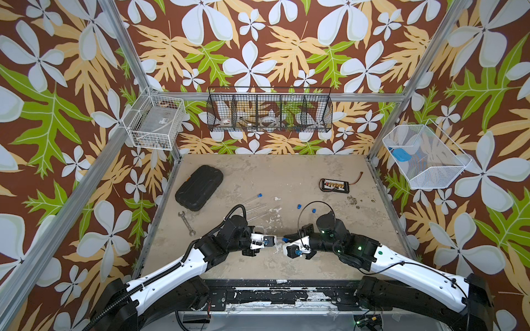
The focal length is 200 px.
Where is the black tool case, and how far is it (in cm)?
(199, 187), 100.5 cm
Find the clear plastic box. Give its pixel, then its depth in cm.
(159, 120), 87.5 cm
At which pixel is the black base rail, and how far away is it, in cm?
(325, 295), 76.8 cm
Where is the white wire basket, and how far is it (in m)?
(155, 122), 0.873 m
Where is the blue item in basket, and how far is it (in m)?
(402, 155), 0.868 m
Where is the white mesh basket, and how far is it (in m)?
(414, 148), 0.899 m
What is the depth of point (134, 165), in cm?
85.7
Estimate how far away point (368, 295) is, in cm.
63.8
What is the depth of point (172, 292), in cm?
58.2
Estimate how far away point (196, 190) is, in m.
0.999
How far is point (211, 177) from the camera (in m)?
1.052
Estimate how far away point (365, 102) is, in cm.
99.6
